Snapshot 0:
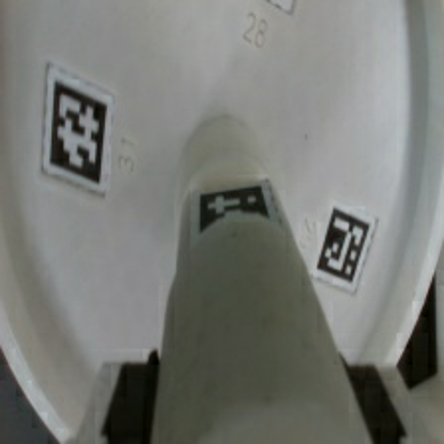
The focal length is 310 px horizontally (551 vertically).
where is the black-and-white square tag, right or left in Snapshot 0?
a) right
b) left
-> b
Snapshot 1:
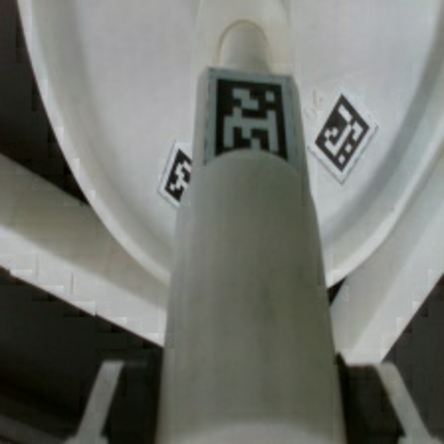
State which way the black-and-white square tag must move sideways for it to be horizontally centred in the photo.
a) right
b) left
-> b
